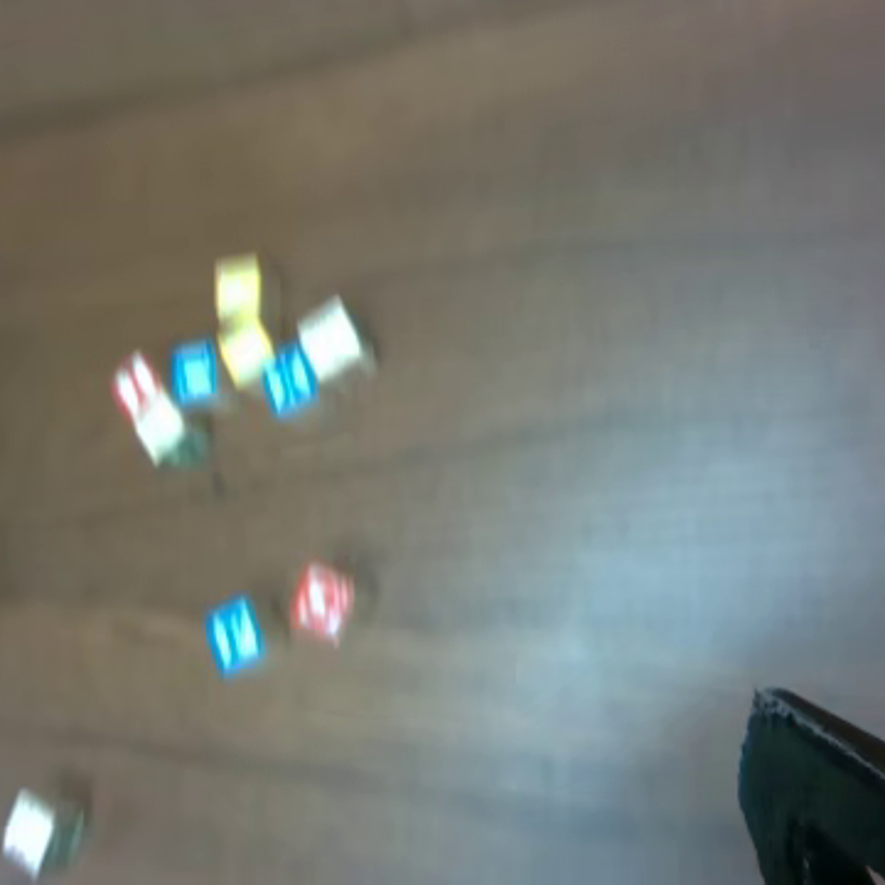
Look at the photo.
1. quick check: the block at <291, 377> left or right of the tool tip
Left
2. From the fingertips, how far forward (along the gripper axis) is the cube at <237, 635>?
10.9 inches
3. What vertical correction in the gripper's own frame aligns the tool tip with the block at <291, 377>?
3.4 inches down
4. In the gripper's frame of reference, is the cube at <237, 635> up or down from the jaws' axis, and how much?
8.1 inches down
